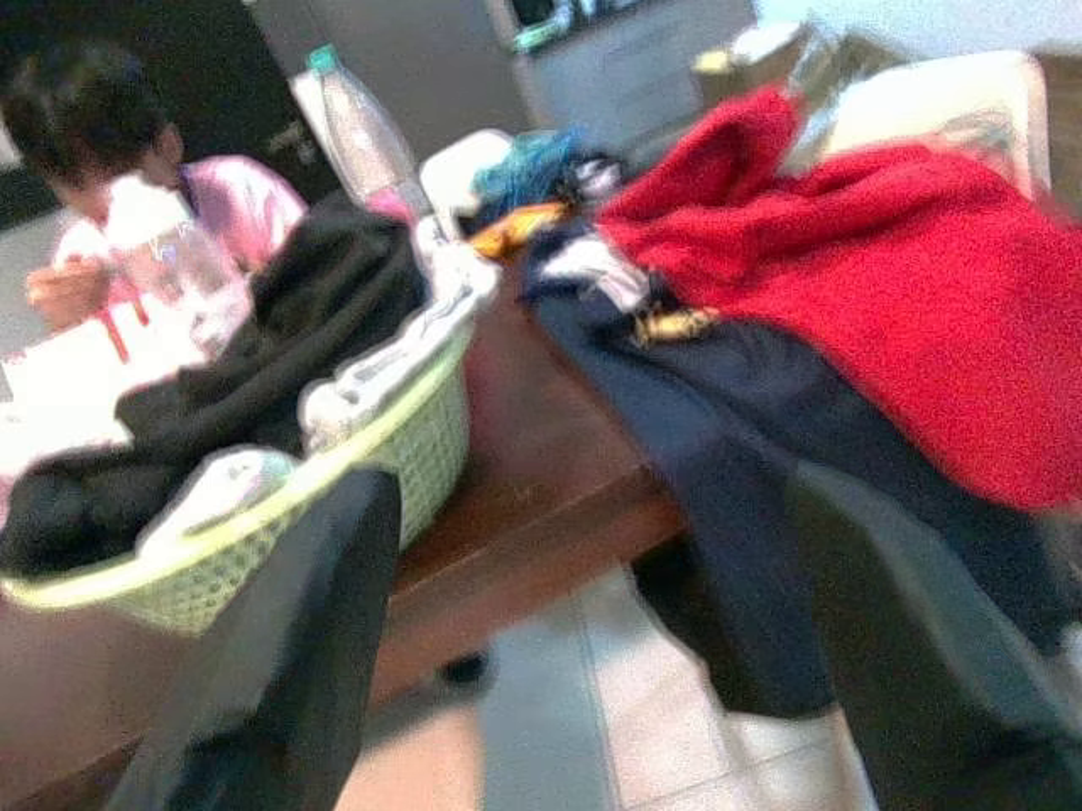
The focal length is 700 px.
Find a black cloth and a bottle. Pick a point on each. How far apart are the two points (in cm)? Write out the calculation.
Black cloth: at (340, 288), depth ≈ 40.4 cm
Bottle: at (374, 161), depth ≈ 78.6 cm
Difference across the image ≈ 21.9 cm
Depth difference = 78.6 − 40.4 = 38.2 cm
Total distance = √(difference across the image² + depth difference²) = √(21.9² + 38.2²) = 44.0 cm
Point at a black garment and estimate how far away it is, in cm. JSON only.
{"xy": [956, 710], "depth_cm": 6.5}
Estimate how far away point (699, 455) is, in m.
0.367
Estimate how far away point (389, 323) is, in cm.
39.7
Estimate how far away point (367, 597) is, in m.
0.091
